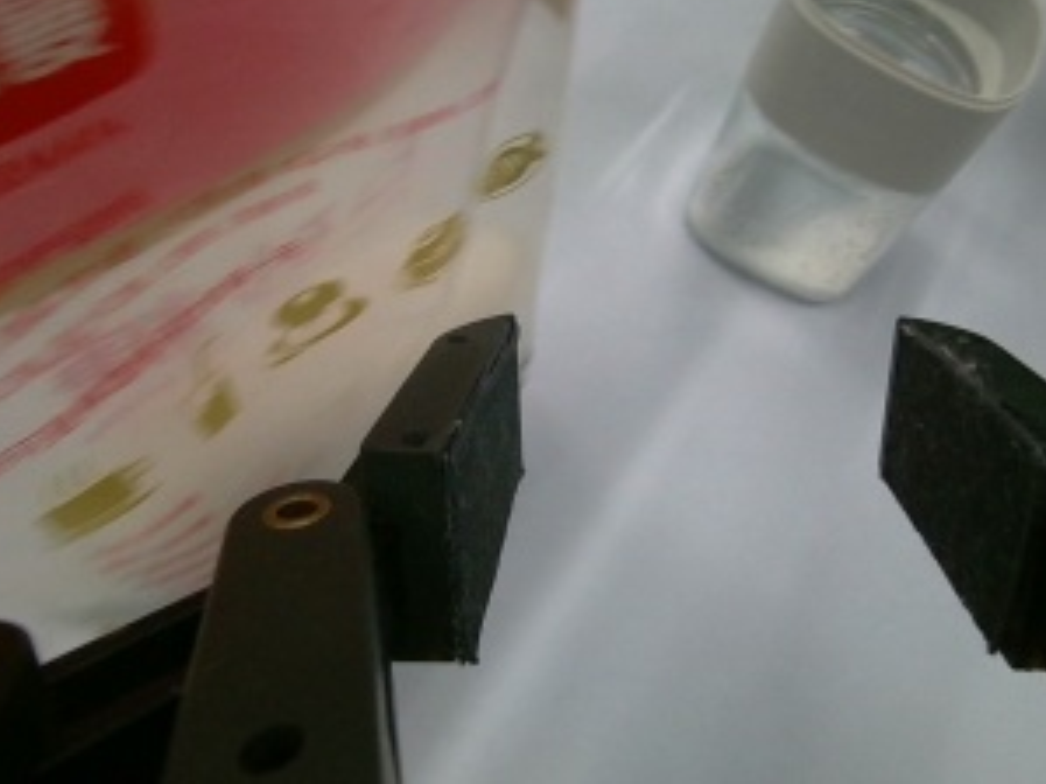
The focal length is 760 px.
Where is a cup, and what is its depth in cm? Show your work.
Pixel: (890, 110)
Endpoints: (765, 39), (977, 146)
Apparent size = sqrt((977 - 765)^2 + (146 - 39)^2) = 237 px
Actual size: about 6.7 cm
Depth = focal length * actual size / apparent size = 760 * 6.7 / 237 = 21.5 cm
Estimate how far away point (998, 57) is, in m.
0.24
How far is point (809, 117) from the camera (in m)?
0.22
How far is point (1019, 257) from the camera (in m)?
0.32
